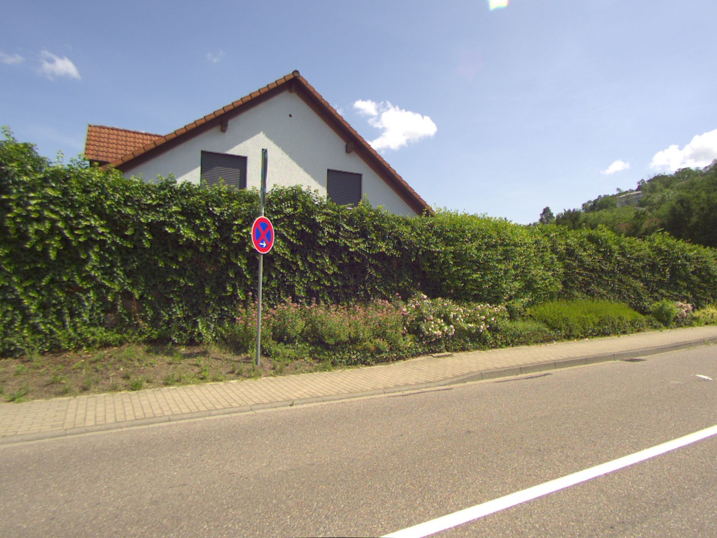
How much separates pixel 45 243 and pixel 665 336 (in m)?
14.4

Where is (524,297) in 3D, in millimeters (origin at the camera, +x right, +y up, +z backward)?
(4587, -761, -12426)

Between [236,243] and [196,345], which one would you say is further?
[236,243]

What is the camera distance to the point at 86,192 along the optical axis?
6963 mm

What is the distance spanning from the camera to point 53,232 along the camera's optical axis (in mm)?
6808

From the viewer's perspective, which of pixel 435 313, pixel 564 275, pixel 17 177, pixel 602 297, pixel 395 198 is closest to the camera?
pixel 17 177

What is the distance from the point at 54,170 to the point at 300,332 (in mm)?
4878

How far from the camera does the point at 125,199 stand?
7.41 metres

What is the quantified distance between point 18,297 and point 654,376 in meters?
10.2

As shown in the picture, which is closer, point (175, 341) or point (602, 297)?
point (175, 341)

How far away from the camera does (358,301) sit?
32.2ft

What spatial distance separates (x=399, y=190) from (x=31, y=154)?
11922 mm

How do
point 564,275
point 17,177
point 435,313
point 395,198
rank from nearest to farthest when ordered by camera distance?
point 17,177, point 435,313, point 564,275, point 395,198

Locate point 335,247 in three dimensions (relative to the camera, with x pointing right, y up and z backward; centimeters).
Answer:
(-51, 45, -954)

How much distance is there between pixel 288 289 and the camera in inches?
357

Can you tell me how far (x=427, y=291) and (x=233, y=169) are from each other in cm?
735

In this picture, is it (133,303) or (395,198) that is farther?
(395,198)

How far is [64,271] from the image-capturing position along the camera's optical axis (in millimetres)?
6977

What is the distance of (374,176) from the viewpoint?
1630 centimetres

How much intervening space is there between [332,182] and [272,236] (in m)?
8.37

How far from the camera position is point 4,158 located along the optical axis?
6459 millimetres

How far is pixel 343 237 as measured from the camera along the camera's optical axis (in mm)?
9385

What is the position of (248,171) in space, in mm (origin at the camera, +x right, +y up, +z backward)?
(-3531, 2971, -13988)
